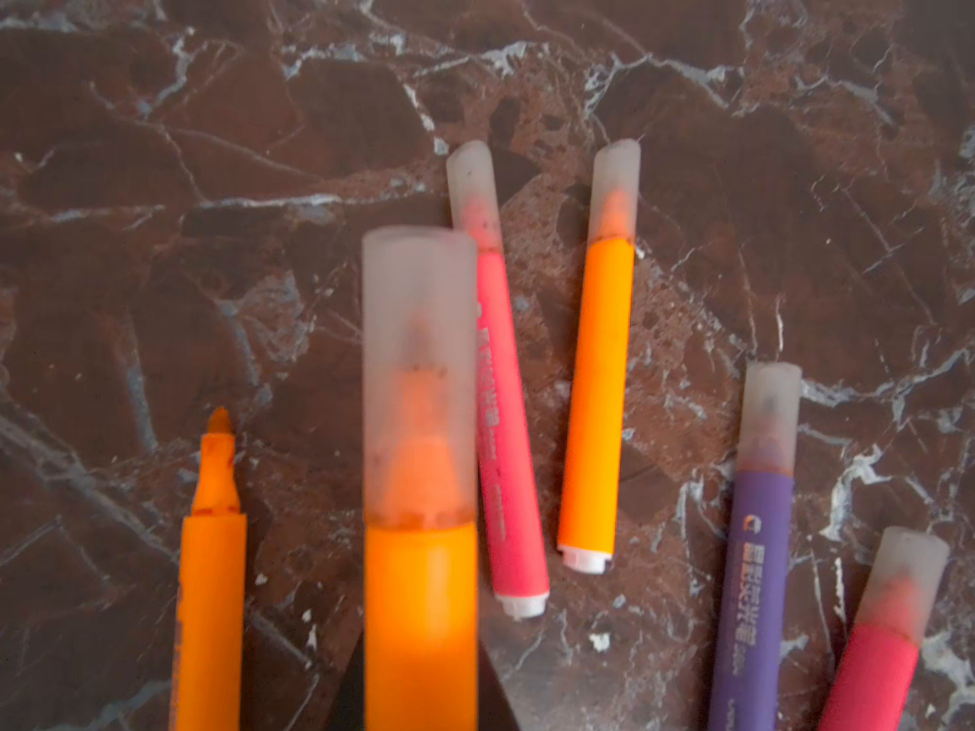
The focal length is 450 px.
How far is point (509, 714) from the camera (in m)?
0.069
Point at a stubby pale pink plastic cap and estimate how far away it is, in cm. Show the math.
Pixel: (773, 381)
Edge pixels: (764, 470), (775, 362)
Size in the image = sqrt((775 - 764)^2 + (470 - 362)^2) = 109 px
True size ≈ 3.5 cm
Distance = focal length * true size / size in the image = 450 * 3.5 / 109 = 14.4 cm
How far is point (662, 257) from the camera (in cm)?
16.5
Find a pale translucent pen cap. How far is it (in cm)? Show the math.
Pixel: (618, 162)
Edge pixels: (611, 238), (619, 140)
Size in the image = sqrt((619 - 611)^2 + (238 - 140)^2) = 98 px
True size ≈ 3.5 cm
Distance = focal length * true size / size in the image = 450 * 3.5 / 98 = 16.1 cm
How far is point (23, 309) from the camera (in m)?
0.123
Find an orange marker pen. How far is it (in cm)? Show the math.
Pixel: (422, 656)
Edge pixels: (365, 513), (476, 512)
Size in the image = sqrt((476 - 365)^2 + (513 - 512)^2) = 111 px
True size ≈ 1.4 cm
Distance = focal length * true size / size in the image = 450 * 1.4 / 111 = 5.7 cm
